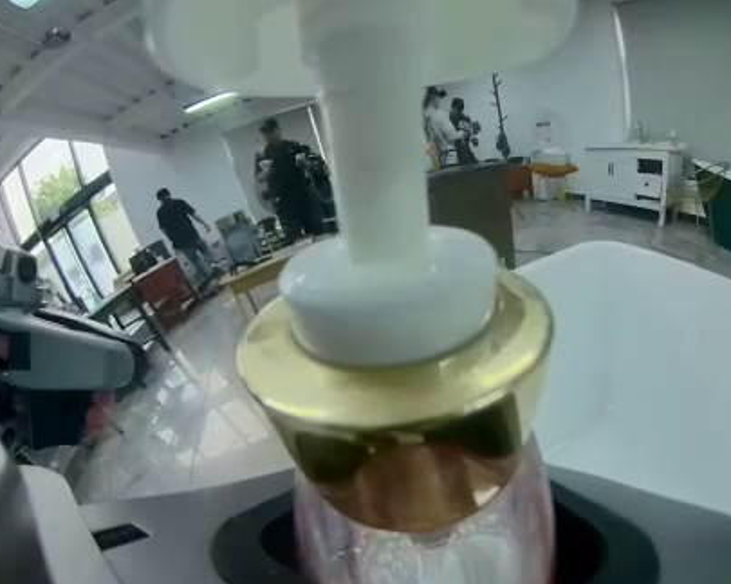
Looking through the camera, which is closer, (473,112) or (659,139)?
(659,139)

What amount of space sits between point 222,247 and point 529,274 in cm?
534.4

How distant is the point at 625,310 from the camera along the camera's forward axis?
18.80 inches

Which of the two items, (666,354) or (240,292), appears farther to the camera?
(240,292)

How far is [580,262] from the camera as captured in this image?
1.700ft

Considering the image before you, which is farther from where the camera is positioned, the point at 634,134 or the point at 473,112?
the point at 473,112

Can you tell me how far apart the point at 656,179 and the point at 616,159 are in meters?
0.503

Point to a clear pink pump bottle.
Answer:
(408, 548)

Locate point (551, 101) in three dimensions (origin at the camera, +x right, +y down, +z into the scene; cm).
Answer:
(245.0, -283.7, 289.2)

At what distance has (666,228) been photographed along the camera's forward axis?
161.1cm

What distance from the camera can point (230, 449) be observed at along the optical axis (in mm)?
1202

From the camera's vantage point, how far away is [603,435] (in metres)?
0.488

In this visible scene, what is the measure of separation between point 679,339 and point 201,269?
5.449 m

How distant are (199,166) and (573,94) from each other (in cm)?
606.9

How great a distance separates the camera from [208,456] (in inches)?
47.11

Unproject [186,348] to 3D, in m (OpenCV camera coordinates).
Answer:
(-1.764, 0.510, 2.520)

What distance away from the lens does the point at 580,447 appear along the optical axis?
497 mm

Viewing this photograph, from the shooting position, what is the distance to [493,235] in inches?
57.57
